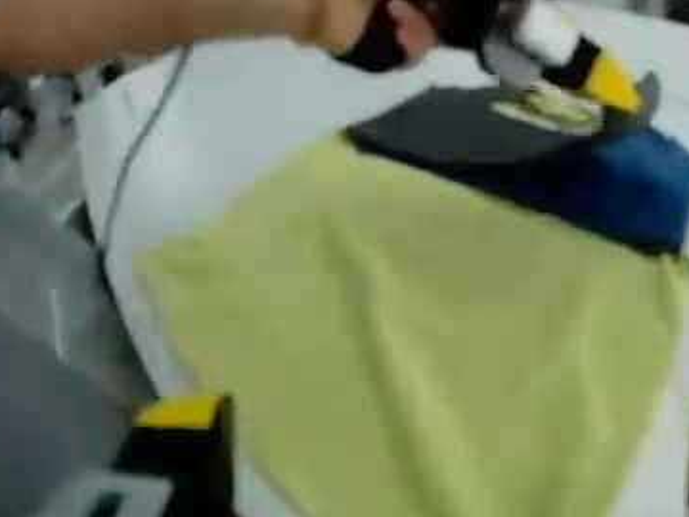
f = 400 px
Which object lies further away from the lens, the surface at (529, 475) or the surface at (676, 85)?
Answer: surface at (676, 85)
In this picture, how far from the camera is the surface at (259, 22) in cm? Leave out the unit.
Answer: 15.1
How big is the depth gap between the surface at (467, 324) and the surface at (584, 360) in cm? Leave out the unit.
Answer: 3.9
